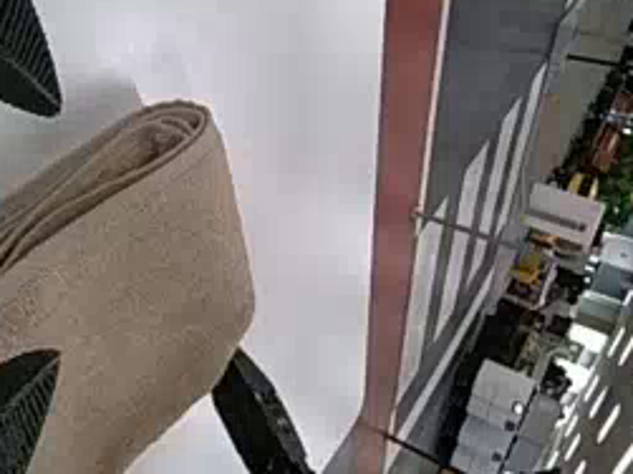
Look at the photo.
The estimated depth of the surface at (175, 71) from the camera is 0.30 m.
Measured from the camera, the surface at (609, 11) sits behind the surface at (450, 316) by 1.81 m.
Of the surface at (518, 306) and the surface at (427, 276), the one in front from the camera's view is the surface at (427, 276).
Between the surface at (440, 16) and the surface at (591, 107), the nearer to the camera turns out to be the surface at (440, 16).
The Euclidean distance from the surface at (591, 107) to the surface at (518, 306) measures 3.19 m.
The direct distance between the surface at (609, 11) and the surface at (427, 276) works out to 5.57 m.
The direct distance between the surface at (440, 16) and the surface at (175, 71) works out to 2.89 m.
